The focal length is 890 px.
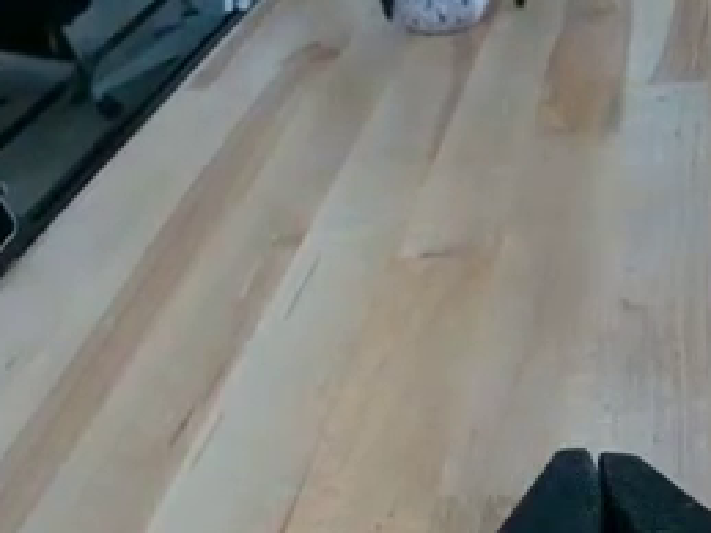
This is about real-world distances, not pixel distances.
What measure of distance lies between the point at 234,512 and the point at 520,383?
0.100 metres

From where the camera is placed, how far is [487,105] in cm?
46.9

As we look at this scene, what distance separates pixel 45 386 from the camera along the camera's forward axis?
367 mm

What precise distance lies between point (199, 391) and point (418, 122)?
20.2cm

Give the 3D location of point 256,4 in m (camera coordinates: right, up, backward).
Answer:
(-0.067, 0.188, -0.692)

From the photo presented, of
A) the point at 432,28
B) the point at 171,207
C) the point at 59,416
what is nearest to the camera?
the point at 59,416

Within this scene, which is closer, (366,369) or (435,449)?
(435,449)

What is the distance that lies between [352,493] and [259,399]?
63mm

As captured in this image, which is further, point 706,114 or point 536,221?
point 706,114

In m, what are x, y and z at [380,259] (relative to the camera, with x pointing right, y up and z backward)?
(0.011, 0.002, -0.377)

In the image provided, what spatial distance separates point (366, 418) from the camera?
11.84 inches

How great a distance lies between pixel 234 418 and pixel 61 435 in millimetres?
65

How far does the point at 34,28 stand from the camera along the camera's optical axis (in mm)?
3596

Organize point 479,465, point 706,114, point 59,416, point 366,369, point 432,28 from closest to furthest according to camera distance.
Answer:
point 479,465 → point 366,369 → point 59,416 → point 706,114 → point 432,28

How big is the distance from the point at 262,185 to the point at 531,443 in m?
0.230

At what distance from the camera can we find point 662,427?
0.261 m

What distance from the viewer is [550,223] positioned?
367 millimetres

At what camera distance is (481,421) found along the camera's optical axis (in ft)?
0.936

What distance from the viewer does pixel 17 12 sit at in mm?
3582

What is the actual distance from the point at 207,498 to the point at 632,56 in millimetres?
327

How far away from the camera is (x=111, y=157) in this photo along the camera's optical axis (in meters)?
0.530

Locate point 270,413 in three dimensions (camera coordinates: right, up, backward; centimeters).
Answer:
(-2.8, -5.1, -31.7)

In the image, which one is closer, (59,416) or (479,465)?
(479,465)
